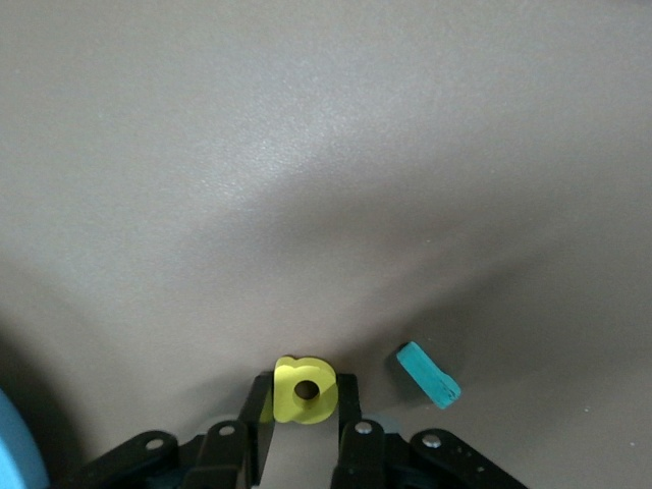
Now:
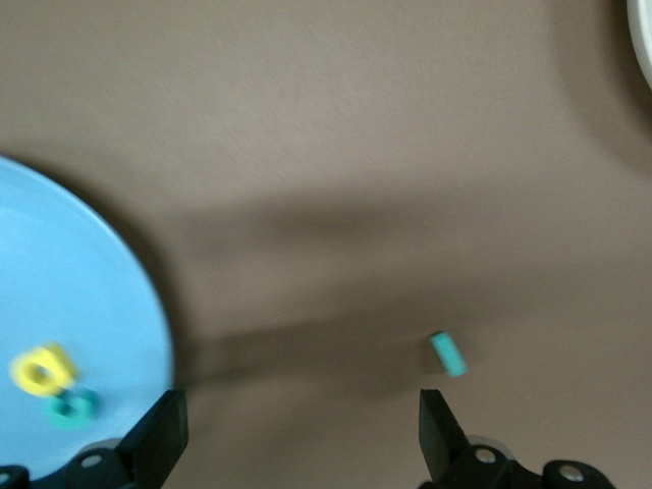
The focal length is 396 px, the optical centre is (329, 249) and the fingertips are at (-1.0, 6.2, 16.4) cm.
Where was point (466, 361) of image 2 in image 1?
[454, 382]
